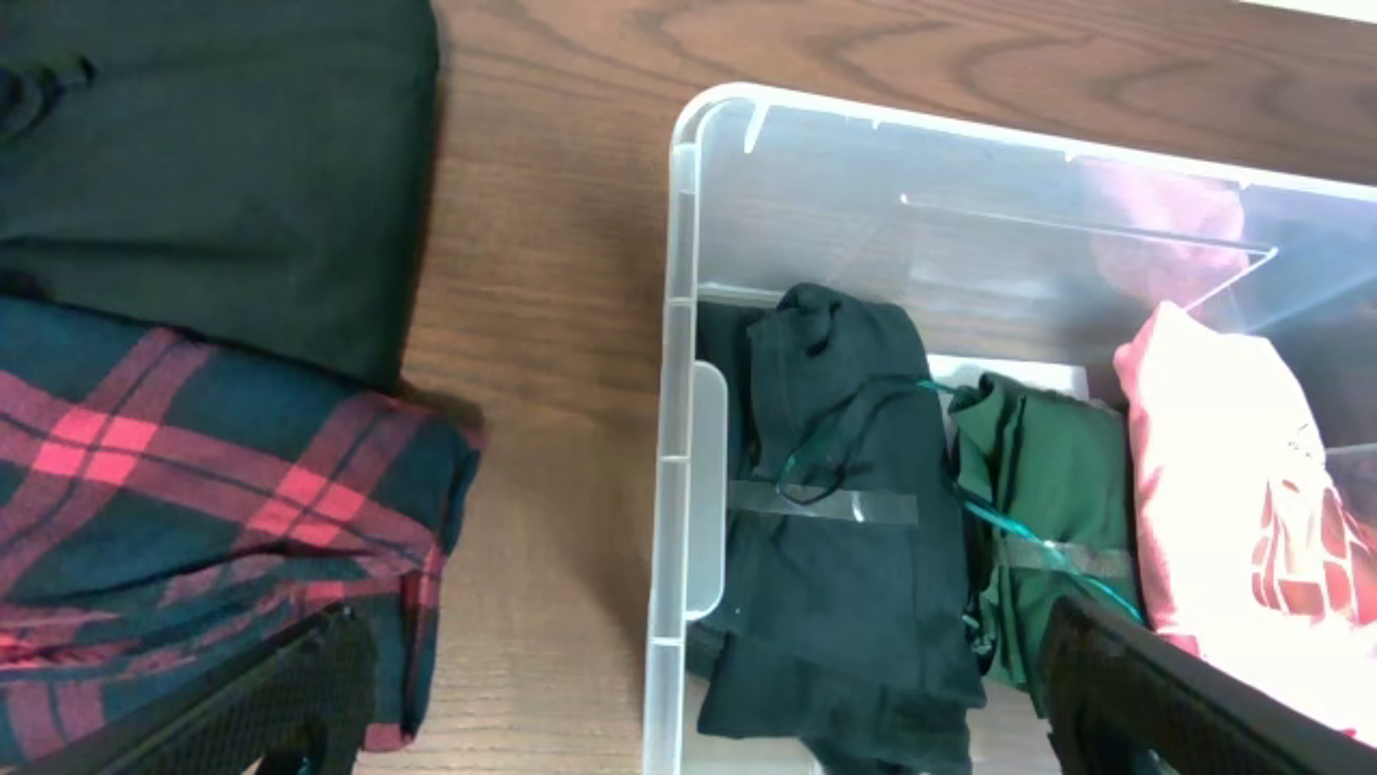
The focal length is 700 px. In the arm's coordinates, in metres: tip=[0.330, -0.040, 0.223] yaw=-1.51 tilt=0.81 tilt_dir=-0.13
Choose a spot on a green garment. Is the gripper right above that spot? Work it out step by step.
Green garment: pixel (1044, 461)
Spot straight below the gripper: (587, 629)
Error right in the image ~ 0.190 m
Error up in the image ~ 0.071 m
Image right, in the arm's axes = (cos(yaw), sin(yaw)) = (cos(-1.51), sin(-1.51)) = (0.061, -0.998)
Image up, in the arm's axes = (-sin(yaw), cos(yaw)) = (0.998, 0.061)
Move = error right * image right + error up * image up = 0.190 * (0.061, -0.998) + 0.071 * (0.998, 0.061) = (0.082, -0.185) m
Goal = tip + move = (0.330, -0.040) + (0.082, -0.185) = (0.412, -0.225) m
Length of the move = sqrt(0.082**2 + (-0.185)**2) = 0.202 m
Lined up (within 0.02 m)? 0.202 >= 0.02, so no
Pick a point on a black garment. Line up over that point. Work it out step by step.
Black garment: pixel (218, 121)
Spot straight below the gripper: (587, 629)
Error right in the image ~ -0.173 m
Error up in the image ~ 0.204 m
Image right, in the arm's axes = (cos(yaw), sin(yaw)) = (cos(-1.51), sin(-1.51)) = (0.061, -0.998)
Image up, in the arm's axes = (-sin(yaw), cos(yaw)) = (0.998, 0.061)
Move = error right * image right + error up * image up = -0.173 * (0.061, -0.998) + 0.204 * (0.998, 0.061) = (0.193, 0.185) m
Goal = tip + move = (0.330, -0.040) + (0.193, 0.185) = (0.523, 0.145) m
Length of the move = sqrt(0.193**2 + 0.185**2) = 0.267 m
Already lined up (within 0.02 m)? 0.267 >= 0.02, so no
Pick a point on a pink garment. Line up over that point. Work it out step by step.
Pink garment: pixel (1255, 547)
Spot straight below the gripper: (587, 629)
Error right in the image ~ 0.284 m
Error up in the image ~ 0.035 m
Image right, in the arm's axes = (cos(yaw), sin(yaw)) = (cos(-1.51), sin(-1.51)) = (0.061, -0.998)
Image up, in the arm's axes = (-sin(yaw), cos(yaw)) = (0.998, 0.061)
Move = error right * image right + error up * image up = 0.284 * (0.061, -0.998) + 0.035 * (0.998, 0.061) = (0.052, -0.281) m
Goal = tip + move = (0.330, -0.040) + (0.052, -0.281) = (0.382, -0.321) m
Length of the move = sqrt(0.052**2 + (-0.281)**2) = 0.286 m
Already lined up (within 0.02 m)? 0.286 >= 0.02, so no
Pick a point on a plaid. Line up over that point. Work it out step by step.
Plaid: pixel (231, 494)
Spot straight below the gripper: (587, 629)
Error right in the image ~ -0.135 m
Error up in the image ~ 0.045 m
Image right, in the arm's axes = (cos(yaw), sin(yaw)) = (cos(-1.51), sin(-1.51)) = (0.061, -0.998)
Image up, in the arm's axes = (-sin(yaw), cos(yaw)) = (0.998, 0.061)
Move = error right * image right + error up * image up = -0.135 * (0.061, -0.998) + 0.045 * (0.998, 0.061) = (0.037, 0.137) m
Goal = tip + move = (0.330, -0.040) + (0.037, 0.137) = (0.367, 0.097) m
Length of the move = sqrt(0.037**2 + 0.137**2) = 0.142 m
Already lined up (within 0.02 m)? 0.142 >= 0.02, so no
